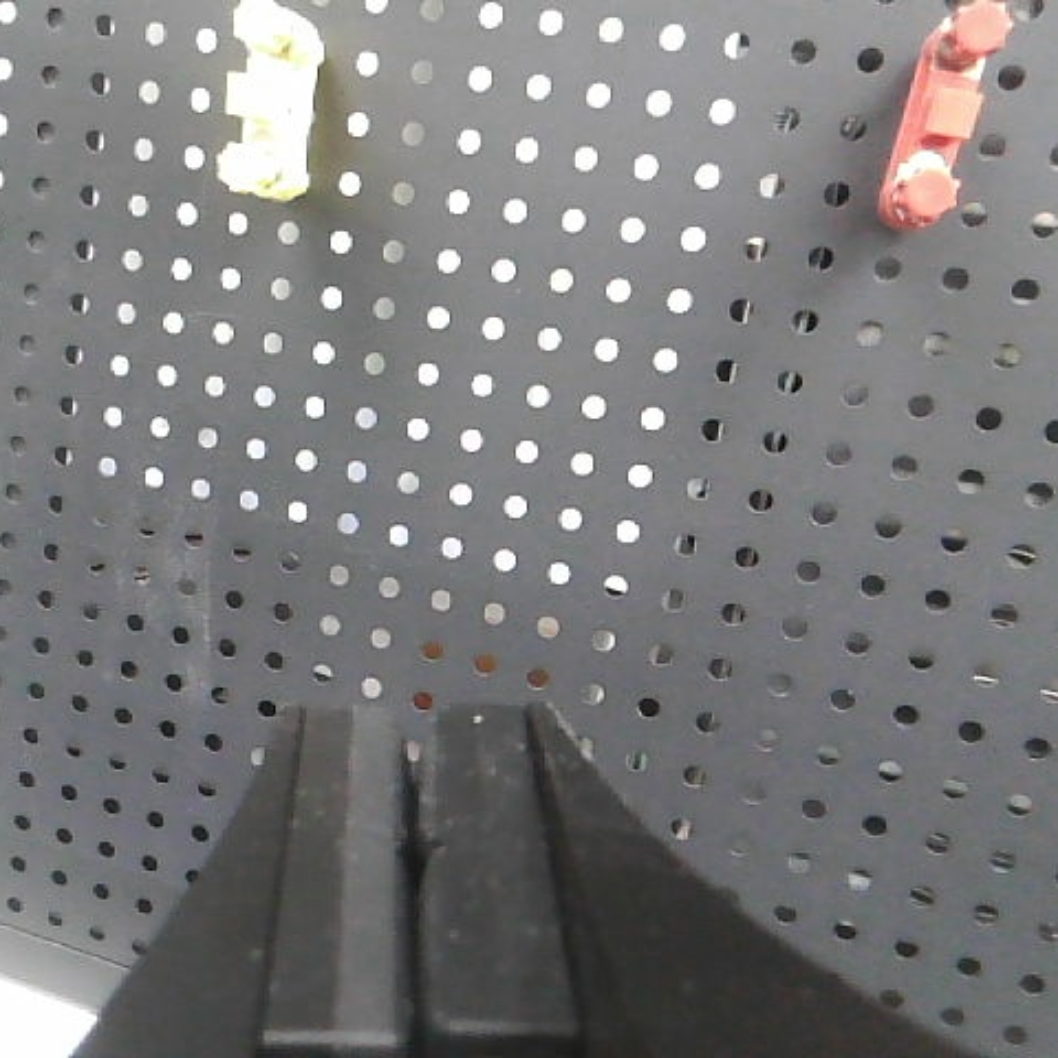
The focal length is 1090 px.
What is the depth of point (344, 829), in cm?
8.9
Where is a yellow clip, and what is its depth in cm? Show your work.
Pixel: (270, 100)
Edges: (226, 95), (313, 105)
Size in the image = √((313 - 226)² + (105 - 95)²) = 88 px
Physical size ≈ 2.5 cm
Distance = focal length · physical size / size in the image = 1090 · 2.5 / 88 = 31.0 cm
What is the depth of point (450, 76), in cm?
30.1
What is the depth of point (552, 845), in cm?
8.7
